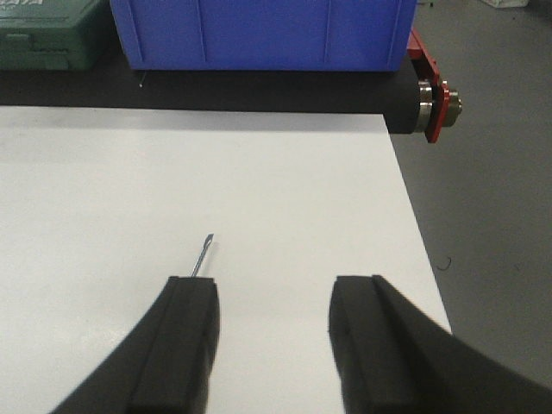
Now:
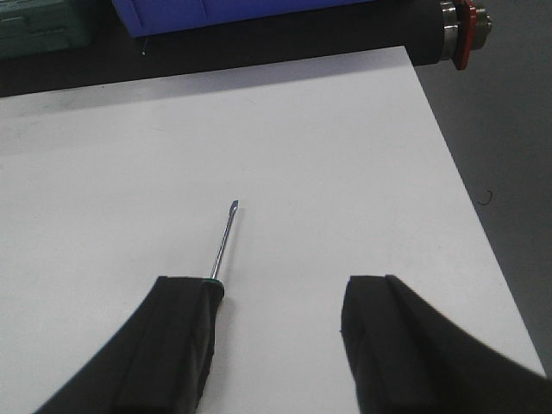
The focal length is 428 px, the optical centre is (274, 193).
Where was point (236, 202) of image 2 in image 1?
[211, 235]
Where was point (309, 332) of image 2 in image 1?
[267, 369]
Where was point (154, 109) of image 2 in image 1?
[143, 139]
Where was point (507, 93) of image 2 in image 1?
[472, 170]
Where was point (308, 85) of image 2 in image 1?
[292, 137]
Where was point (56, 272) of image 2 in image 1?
[22, 284]
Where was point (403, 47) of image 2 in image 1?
[381, 116]
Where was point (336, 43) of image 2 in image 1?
[322, 103]
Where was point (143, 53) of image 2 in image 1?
[140, 85]
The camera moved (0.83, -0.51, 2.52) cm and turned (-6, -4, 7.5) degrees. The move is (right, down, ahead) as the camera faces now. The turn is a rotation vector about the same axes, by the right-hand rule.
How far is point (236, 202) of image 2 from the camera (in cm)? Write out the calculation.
Same point in image 1: (211, 235)
Lens distortion: small
With the camera's turn undone = (211, 235) rotated by (6, 4, -7.5) degrees = (244, 196)
Disparity in x = 244 − 236 = 8 px, too small to triangulate
Depth by eye ≈ 44.8 cm
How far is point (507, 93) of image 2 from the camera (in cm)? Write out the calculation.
Same point in image 1: (472, 170)
Lens distortion: small
With the camera's turn undone = (472, 170) rotated by (6, 4, -7.5) degrees = (505, 94)
Disparity in x = 505 − 507 = -2 px, too small to triangulate
Depth by eye ≈ 168.8 cm
